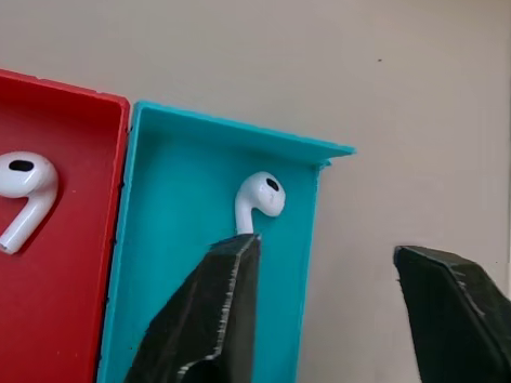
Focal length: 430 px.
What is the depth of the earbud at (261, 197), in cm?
15.9
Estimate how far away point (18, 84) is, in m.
0.114
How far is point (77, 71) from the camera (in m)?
0.134
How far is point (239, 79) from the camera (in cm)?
15.8
